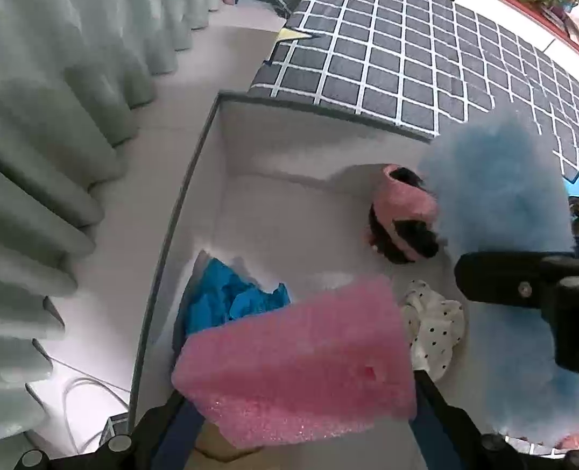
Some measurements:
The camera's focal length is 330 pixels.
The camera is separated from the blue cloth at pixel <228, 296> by 0.20 m.
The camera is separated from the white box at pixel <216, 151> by 0.22 m.
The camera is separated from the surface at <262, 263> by 0.25 m.
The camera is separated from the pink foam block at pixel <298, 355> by 0.09 m.
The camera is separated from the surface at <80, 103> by 0.60 m.
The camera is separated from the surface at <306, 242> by 0.26 m.
